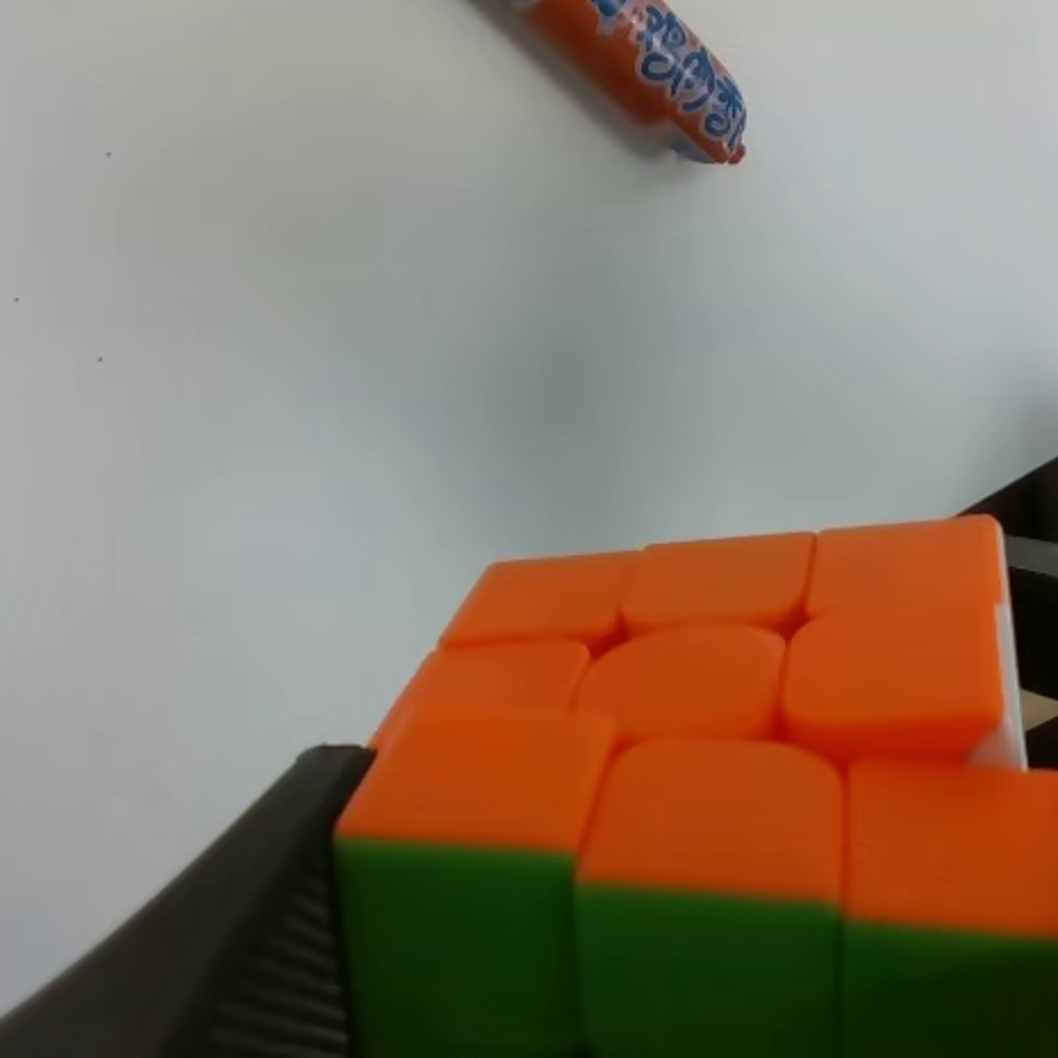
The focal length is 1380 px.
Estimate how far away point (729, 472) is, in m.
0.462
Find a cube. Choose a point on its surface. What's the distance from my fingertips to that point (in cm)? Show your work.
Where the fingertips would meet: at (718, 837), depth ≈ 12.0 cm
Cube: at (715, 695), depth ≈ 11.1 cm
Forward = object depth − fingertip depth = 11.1 − 12.0 = -0.9 cm
Right of the fingertips ≈ 0.0 cm
Down from the fingertips ≈ -1.3 cm
Distance = √(forward² + right² + down²) = √((-0.9)² + 0.0² + (-1.3)²) = 1.6 cm
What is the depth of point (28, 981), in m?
0.333
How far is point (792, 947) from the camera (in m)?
0.091
